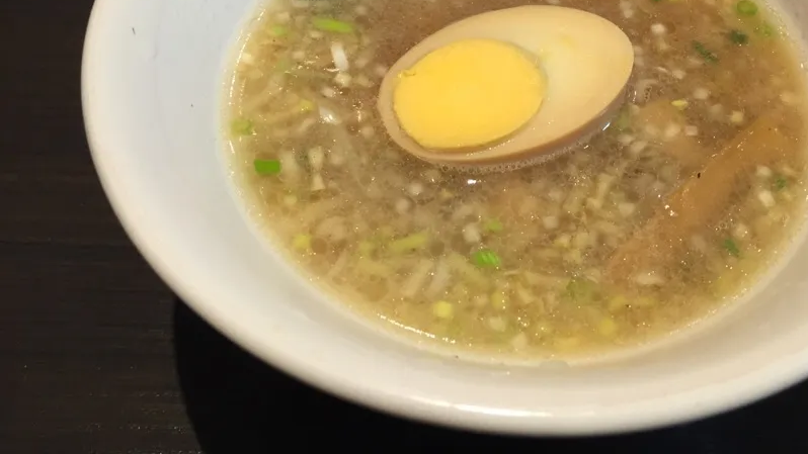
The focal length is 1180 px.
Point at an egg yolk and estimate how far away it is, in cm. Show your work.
Position in the image: (469, 94)
Endpoints: (396, 110), (544, 78)
Size in pixels = √((544 - 396)² + (110 - 78)²) = 151 px
Physical size ≈ 3.3 cm
Distance = focal length · physical size / size in pixels = 1180 · 3.3 / 151 = 25.8 cm
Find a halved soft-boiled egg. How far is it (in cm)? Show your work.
Position in the image: (507, 86)
Endpoints: (382, 116), (633, 56)
Size in pixels = √((633 - 382)² + (116 - 56)²) = 258 px
Physical size ≈ 5.7 cm
Distance = focal length · physical size / size in pixels = 1180 · 5.7 / 258 = 26.1 cm
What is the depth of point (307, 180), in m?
0.250
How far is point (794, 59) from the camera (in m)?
0.275
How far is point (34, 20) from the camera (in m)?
0.298
